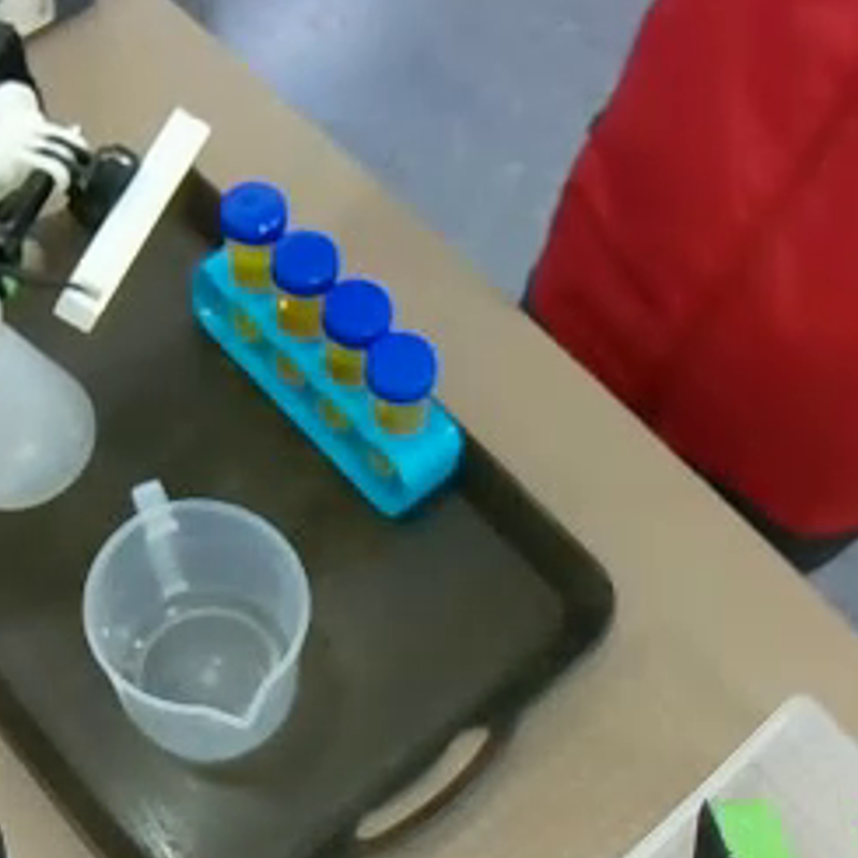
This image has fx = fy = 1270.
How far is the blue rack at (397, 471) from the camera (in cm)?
68.8
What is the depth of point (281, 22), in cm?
207.6
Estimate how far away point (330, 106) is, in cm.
199.0
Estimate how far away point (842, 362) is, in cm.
68.4
